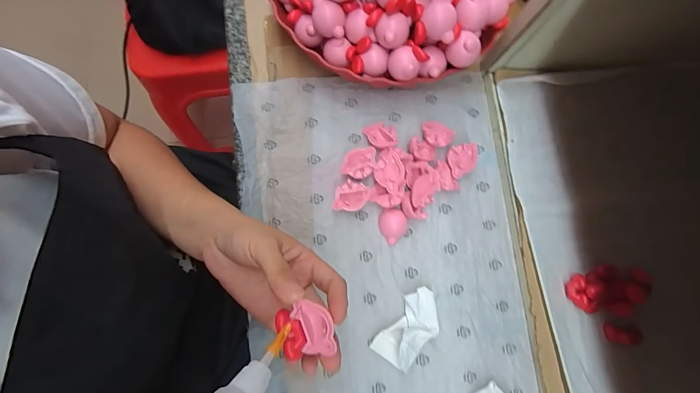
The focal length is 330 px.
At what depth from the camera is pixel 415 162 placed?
0.306m

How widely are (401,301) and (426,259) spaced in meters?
0.046

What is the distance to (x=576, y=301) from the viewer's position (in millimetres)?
298

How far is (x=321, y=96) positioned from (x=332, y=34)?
6.1 centimetres

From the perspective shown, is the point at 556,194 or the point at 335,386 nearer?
the point at 335,386

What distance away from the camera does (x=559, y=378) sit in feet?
0.935

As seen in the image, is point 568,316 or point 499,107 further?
point 499,107

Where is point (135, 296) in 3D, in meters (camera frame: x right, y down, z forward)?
(-0.164, 0.076, 0.251)

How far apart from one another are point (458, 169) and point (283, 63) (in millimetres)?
208

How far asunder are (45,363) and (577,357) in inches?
15.81

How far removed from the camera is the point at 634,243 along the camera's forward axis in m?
0.316

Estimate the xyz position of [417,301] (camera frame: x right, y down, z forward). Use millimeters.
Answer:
(60, 93, 293)

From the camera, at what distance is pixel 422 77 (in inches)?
11.75

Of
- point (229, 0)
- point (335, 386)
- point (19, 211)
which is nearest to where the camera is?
point (19, 211)

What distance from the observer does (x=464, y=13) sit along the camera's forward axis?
27.8 centimetres

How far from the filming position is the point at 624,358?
30.3 cm

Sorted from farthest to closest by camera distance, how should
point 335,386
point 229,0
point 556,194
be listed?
point 229,0 > point 556,194 > point 335,386

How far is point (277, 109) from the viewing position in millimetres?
323

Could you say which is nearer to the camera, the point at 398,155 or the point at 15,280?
the point at 15,280

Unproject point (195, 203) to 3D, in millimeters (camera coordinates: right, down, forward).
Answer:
(-131, 6, 279)

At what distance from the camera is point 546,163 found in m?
0.326

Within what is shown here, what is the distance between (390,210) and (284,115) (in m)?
0.139

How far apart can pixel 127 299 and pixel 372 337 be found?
199 millimetres
